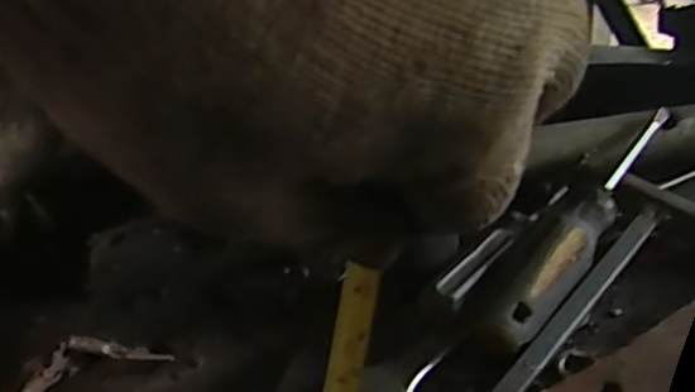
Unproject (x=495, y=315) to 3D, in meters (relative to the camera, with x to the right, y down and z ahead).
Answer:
(0.066, 0.053, 0.320)

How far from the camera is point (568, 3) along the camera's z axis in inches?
5.16

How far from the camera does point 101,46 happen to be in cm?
10.2

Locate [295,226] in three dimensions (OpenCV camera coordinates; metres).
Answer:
(-0.010, 0.006, 0.143)

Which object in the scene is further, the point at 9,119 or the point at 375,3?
the point at 9,119

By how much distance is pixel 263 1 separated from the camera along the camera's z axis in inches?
3.93

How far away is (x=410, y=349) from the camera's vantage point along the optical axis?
1.125 feet

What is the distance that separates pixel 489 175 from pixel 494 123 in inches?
0.68

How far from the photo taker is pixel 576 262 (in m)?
0.335

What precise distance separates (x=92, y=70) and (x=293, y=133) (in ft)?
0.100

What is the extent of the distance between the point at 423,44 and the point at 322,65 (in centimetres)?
1.6

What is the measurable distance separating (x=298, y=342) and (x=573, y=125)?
19.9cm

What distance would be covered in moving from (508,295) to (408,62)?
0.231 metres

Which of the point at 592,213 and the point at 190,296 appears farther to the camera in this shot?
the point at 190,296

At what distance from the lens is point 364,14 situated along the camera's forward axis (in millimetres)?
104

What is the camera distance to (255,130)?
0.363 feet

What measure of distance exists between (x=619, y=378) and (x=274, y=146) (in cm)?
22.2

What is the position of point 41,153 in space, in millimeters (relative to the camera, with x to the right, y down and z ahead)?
(-740, -102, 1746)

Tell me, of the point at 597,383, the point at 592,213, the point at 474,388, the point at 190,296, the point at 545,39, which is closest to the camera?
the point at 545,39

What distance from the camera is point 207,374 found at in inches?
14.29

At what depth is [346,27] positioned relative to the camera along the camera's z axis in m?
0.104

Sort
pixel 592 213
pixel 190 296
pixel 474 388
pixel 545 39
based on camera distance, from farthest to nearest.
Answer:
pixel 190 296
pixel 592 213
pixel 474 388
pixel 545 39

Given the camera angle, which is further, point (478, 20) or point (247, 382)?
point (247, 382)
